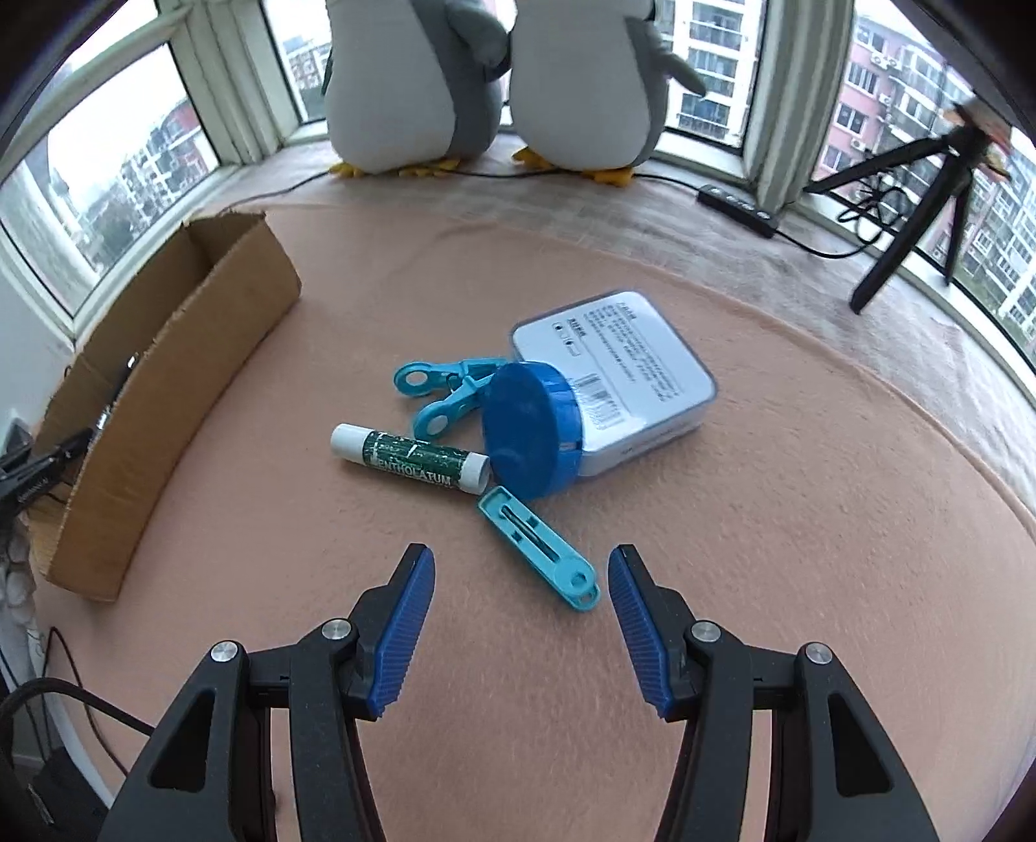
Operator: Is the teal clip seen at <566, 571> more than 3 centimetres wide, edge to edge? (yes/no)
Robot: no
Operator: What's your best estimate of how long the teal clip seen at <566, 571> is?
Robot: 5.8 centimetres
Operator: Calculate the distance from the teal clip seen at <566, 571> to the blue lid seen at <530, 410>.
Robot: 5.3 centimetres
